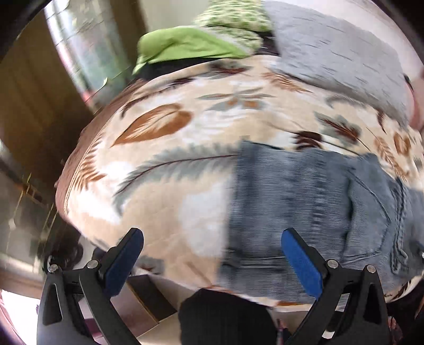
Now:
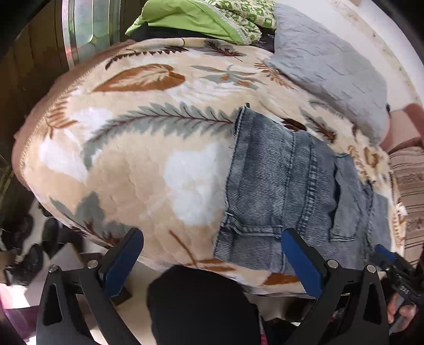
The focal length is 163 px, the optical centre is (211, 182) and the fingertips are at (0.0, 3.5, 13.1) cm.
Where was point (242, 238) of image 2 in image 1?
[241, 271]
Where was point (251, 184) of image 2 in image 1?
[250, 221]
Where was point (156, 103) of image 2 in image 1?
[168, 148]
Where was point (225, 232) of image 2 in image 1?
[226, 266]
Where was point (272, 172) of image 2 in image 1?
[271, 206]
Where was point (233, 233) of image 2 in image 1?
[232, 267]
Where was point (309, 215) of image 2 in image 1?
[316, 243]
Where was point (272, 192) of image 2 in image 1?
[272, 226]
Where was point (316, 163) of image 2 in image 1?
[323, 184]
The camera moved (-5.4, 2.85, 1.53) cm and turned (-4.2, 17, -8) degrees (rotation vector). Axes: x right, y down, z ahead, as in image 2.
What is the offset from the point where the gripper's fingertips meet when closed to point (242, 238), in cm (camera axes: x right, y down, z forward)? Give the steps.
Match in image 1: (241, 271)
Lens distortion: significant, but it mostly cancels in the depth
With the camera's turn undone = (241, 271) rotated by (4.2, -17, 8) degrees = (181, 256)
Disparity in x = 181 - 242 = -61 px
Pixels from centre = 181 - 211 = -30 px
Depth = (focal length * move right - pixels from centre * move ahead) / disparity = (163 * (-5.4) - (-30) * 1.53) / (-61) = (-880.2 - (-45.9)) / (-61) = -834.3 / (-61) = 13.7 cm
Right of the camera ~ 2.8 cm
Down from the camera ~ 5.0 cm
From the fingertips = (right, down, depth) - fingertips = (2.8, 5.0, 13.7) - (0.0, 3.5, 13.1) = (2.8, 1.5, 0.6) cm
Would closing now pinch that exact spot? maybe
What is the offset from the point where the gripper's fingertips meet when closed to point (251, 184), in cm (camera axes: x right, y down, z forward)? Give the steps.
Match in image 1: (250, 221)
Lens distortion: small
With the camera's turn undone = (250, 221) rotated by (4.2, -17, 8) degrees = (196, 209)
Disparity in x = 196 - 251 = -55 px
Pixels from centre = 196 - 211 = -15 px
Depth = (focal length * move right - pixels from centre * move ahead) / disparity = (163 * (-5.4) - (-15) * 1.53) / (-55) = (-880.2 - (-22.95)) / (-55) = -857.25 / (-55) = 15.6 cm
Right of the camera = (x - centre x) * depth / focal length = (251 - 211) * 15.6 / 163 = 3.8 cm
Down from the camera = (y - centre y) * depth / focal length = (184 - 182) * 15.6 / 163 = 0.2 cm
From the fingertips = (right, down, depth) - fingertips = (3.8, 0.2, 15.6) - (0.0, 3.5, 13.1) = (3.8, -3.3, 2.5) cm
Would closing now pinch that exact spot? no
